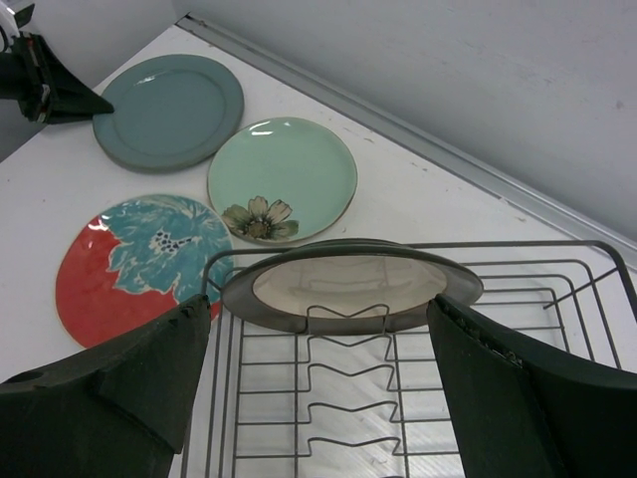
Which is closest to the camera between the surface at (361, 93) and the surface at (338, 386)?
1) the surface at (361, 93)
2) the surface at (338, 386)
2
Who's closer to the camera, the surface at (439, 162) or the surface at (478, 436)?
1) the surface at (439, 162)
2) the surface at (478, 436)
2
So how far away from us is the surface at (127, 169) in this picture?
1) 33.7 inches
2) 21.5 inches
2
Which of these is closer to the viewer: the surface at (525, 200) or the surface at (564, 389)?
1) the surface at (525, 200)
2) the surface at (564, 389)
2
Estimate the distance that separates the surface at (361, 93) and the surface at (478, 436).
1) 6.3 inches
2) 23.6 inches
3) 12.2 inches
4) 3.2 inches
2
